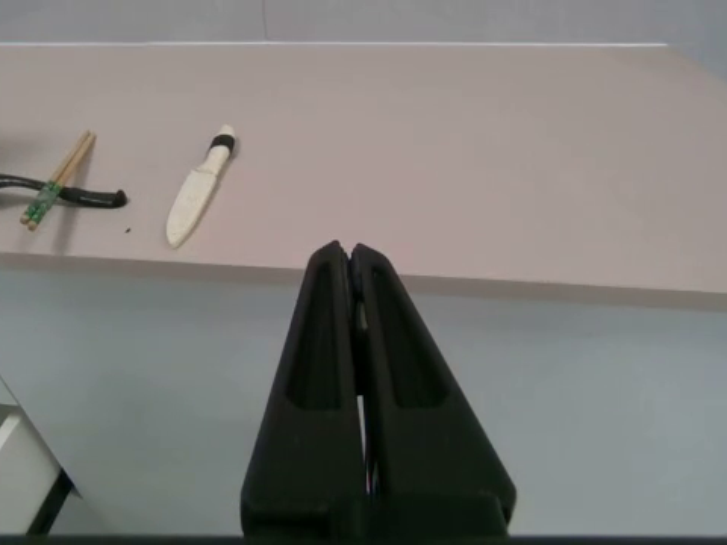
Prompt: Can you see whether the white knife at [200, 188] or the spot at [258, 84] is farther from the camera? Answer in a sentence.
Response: The spot at [258, 84] is the more distant one.

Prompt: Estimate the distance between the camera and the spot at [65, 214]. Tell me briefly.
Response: About 37.6 cm from the camera.

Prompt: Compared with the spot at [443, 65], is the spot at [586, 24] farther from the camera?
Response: yes

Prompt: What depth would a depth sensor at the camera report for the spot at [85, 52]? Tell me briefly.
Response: Maybe 72.9 cm.

